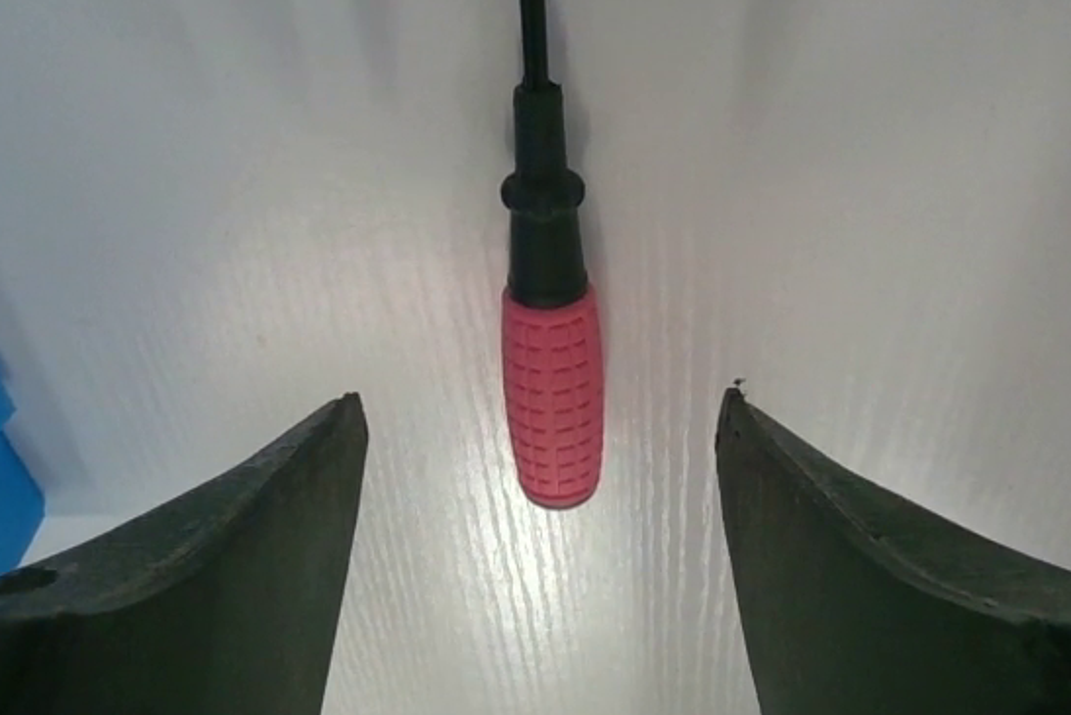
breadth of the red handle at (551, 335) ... 21 mm
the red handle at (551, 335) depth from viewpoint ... 170 mm
